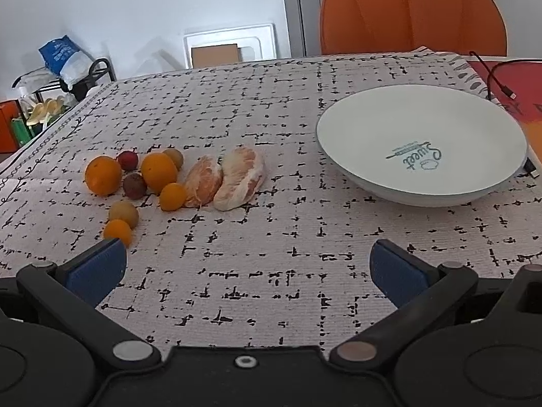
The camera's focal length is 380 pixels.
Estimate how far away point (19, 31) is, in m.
1.996
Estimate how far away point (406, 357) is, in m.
0.052
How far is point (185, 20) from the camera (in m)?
1.865
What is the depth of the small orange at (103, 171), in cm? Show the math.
True span ~ 4.1 cm
Opposite edges: (100, 195), (106, 156)
Span in pixels = sqrt((106 - 100)**2 + (195 - 156)**2) = 39 px
Distance = focal length * true span / span in pixels = 380 * 4.1 / 39 = 39.9 cm
